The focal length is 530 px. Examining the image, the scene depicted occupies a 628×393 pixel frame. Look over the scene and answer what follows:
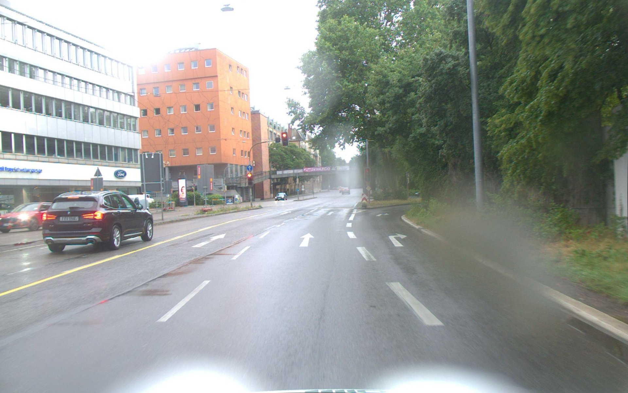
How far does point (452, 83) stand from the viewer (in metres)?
22.3

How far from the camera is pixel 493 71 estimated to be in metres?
22.1

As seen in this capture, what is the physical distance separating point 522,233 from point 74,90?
5379 cm

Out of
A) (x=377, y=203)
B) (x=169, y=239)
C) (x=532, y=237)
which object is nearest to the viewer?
(x=532, y=237)

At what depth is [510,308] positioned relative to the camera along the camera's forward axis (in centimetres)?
703

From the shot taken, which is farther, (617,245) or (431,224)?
(431,224)

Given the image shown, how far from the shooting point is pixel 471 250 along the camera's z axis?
510 inches

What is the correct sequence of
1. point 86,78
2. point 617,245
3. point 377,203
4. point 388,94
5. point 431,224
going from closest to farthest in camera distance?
point 617,245
point 431,224
point 388,94
point 377,203
point 86,78

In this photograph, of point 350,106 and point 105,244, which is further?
point 350,106

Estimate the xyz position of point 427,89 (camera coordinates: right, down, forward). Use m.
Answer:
(4.73, -4.32, 23.12)

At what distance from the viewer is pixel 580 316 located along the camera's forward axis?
21.5 ft

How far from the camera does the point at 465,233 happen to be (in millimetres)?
16056

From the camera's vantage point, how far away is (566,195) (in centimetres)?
1757

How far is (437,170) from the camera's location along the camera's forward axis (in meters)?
35.5

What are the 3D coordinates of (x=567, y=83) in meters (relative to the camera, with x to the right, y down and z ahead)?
(5.60, -2.35, 11.89)

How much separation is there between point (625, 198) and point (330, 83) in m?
45.0

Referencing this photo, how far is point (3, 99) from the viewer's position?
46.4 m

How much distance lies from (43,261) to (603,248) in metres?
13.0

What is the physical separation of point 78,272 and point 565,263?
9308 mm

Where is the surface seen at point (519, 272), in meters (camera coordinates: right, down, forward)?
(4.13, 1.55, 10.87)

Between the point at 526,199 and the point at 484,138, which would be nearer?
the point at 526,199

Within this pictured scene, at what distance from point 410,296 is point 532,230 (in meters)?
7.21

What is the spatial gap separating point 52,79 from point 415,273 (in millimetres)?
54018
